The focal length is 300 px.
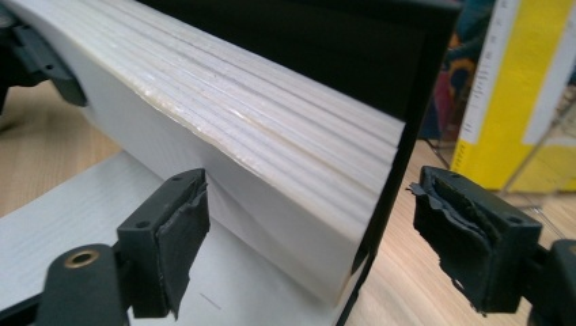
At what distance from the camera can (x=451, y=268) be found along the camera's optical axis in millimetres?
81

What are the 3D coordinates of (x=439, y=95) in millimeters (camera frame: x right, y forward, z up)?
(139, 270, 62)

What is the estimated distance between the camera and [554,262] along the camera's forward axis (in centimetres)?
6.1

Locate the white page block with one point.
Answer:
(272, 184)

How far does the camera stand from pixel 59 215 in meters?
0.216

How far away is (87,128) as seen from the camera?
29.8 centimetres

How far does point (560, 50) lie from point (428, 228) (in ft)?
0.664

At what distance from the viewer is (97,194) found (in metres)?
0.232

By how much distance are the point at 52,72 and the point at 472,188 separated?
178 mm

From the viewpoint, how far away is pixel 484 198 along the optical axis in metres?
0.076

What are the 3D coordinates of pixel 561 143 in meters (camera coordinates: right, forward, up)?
(0.176, 0.188, 0.013)

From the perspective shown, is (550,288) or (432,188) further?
(432,188)

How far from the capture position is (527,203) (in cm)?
22.7

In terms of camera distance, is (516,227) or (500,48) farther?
(500,48)

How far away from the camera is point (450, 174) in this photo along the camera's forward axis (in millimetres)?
90

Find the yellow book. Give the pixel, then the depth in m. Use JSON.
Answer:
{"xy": [501, 102], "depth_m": 0.210}

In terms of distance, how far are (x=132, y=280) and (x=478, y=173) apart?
0.251 m

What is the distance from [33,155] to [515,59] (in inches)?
15.59

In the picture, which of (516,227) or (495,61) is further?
(495,61)
